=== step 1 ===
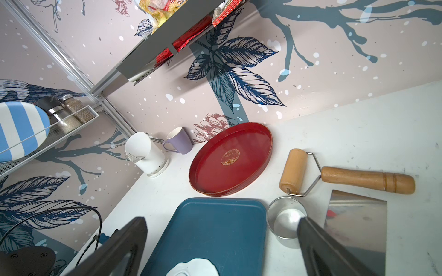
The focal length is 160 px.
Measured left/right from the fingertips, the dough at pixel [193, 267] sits 5.6 centimetres to the left.
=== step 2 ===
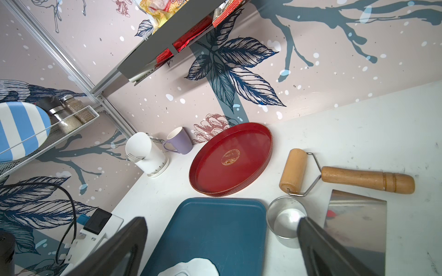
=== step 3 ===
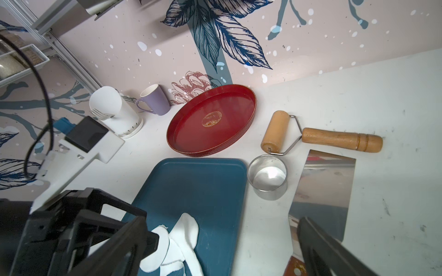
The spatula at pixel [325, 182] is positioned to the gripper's right.
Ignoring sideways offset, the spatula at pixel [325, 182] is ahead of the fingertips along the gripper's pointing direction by 13.9 centimetres.
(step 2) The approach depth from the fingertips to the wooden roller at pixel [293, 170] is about 19.8 centimetres.
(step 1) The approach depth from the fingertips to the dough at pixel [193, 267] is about 10.1 centimetres.
